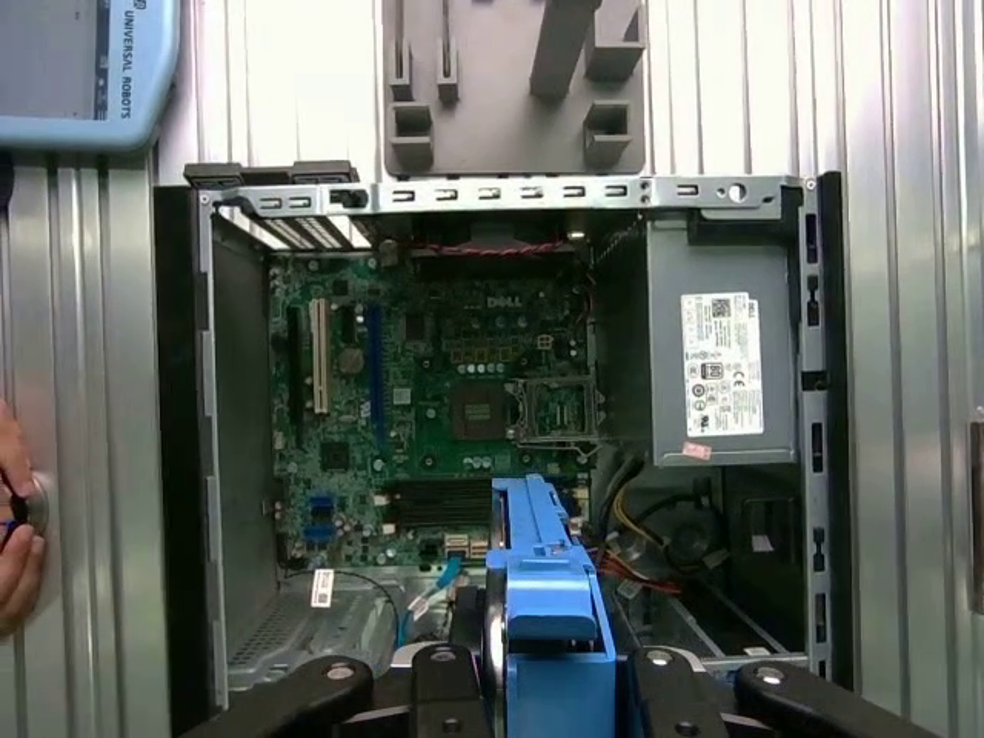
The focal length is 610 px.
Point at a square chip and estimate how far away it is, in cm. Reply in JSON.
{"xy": [477, 400], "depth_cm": 46.8}
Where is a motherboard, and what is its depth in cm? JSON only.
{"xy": [435, 375], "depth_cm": 46.8}
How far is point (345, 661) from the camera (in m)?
0.105
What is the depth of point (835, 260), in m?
0.318
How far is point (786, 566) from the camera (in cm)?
35.0
